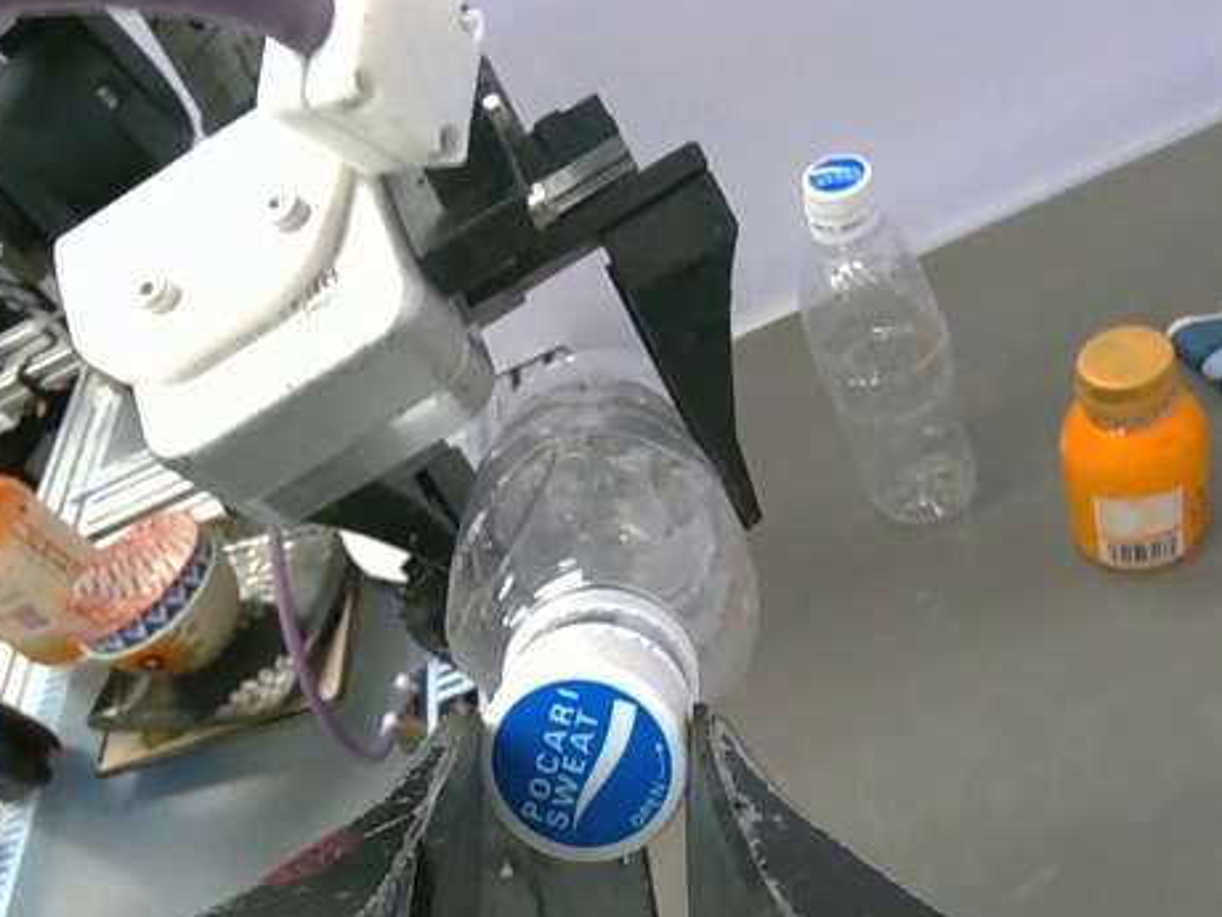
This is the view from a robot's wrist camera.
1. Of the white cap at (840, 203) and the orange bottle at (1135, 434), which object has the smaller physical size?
The white cap
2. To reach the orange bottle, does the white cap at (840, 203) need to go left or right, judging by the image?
Right
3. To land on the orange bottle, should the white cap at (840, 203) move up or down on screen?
Down
